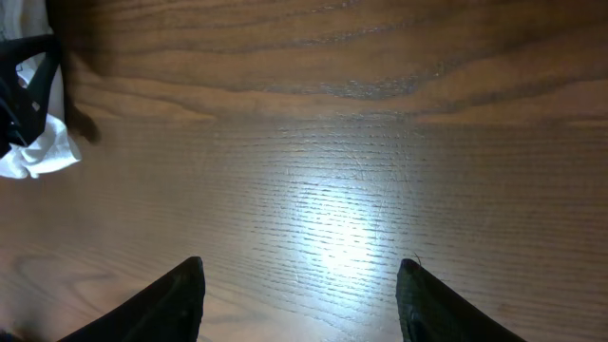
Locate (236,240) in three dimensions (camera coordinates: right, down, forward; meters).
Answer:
(-0.056, 0.061, 0.265)

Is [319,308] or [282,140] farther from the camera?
[319,308]

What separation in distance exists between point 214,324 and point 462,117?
293 millimetres

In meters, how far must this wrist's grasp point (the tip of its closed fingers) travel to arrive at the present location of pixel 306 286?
0.168

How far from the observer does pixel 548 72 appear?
153 millimetres

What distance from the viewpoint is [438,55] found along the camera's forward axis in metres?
0.168

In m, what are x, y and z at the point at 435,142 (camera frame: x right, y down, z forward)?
(0.080, -0.016, 0.182)

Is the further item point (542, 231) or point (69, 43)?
point (69, 43)

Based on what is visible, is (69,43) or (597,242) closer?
(597,242)

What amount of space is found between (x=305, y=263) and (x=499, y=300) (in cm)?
13.4

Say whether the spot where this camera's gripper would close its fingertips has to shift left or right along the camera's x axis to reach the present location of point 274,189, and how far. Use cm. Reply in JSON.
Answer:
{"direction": "left", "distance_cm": 2.0}

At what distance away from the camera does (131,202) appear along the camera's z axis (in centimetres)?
30.1

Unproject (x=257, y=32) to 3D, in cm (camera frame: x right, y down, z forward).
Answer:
(-2.8, -9.0, 20.2)

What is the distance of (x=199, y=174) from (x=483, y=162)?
20.6 cm

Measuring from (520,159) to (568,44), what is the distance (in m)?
0.059

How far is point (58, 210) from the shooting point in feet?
1.158

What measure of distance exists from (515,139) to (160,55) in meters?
0.246

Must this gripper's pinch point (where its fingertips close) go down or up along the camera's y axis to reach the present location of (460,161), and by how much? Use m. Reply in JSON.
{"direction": "up", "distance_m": 0.039}

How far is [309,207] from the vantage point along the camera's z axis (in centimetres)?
22.8

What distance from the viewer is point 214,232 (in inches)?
10.67

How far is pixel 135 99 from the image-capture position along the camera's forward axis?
0.849 feet

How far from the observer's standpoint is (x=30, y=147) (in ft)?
0.846

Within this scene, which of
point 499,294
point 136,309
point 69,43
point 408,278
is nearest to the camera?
point 136,309

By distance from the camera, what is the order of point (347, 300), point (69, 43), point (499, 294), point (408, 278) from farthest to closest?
point (69, 43) → point (347, 300) → point (499, 294) → point (408, 278)

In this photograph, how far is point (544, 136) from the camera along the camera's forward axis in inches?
6.36

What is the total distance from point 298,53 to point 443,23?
8.4 centimetres

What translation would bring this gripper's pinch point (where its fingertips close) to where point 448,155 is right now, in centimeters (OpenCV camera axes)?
(8.8, -4.3, 8.7)
